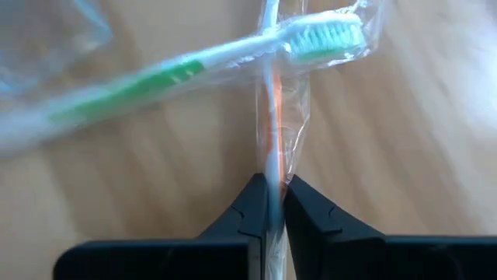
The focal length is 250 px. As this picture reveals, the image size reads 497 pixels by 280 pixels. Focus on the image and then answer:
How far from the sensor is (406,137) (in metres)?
0.12

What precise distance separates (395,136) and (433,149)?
0.066 feet

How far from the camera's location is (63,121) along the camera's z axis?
94 mm

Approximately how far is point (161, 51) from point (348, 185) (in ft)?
0.32

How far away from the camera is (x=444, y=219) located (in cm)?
11.6

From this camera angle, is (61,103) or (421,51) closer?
(61,103)

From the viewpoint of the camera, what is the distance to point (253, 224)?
0.06 m

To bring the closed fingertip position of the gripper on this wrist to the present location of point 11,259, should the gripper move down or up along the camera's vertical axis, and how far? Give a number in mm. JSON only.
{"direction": "down", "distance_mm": 27}

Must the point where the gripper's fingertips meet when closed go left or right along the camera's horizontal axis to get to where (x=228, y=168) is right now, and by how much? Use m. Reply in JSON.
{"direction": "left", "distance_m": 0.021}

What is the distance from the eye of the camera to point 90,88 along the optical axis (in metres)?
0.10

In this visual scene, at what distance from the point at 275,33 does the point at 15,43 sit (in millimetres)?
102

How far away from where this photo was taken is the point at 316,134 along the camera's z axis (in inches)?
4.32

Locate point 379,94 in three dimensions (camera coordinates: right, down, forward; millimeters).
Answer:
(59, -20, 115)

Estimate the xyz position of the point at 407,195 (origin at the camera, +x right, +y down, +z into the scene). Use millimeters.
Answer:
(70, 26, 114)

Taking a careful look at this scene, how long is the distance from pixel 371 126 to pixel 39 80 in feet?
0.46

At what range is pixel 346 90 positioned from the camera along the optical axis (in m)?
0.11

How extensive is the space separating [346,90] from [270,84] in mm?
37

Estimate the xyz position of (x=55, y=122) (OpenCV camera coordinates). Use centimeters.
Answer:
(-7.5, -0.6, 9.4)

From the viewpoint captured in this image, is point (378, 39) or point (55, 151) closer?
point (55, 151)

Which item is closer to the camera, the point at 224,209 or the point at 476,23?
the point at 224,209

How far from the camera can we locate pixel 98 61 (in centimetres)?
9.8

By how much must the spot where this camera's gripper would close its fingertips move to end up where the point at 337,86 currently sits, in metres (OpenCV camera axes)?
(0.027, -0.042, 0.002)

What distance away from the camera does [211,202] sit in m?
0.10

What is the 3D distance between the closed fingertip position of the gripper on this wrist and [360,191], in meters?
0.04

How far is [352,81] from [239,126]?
55 mm
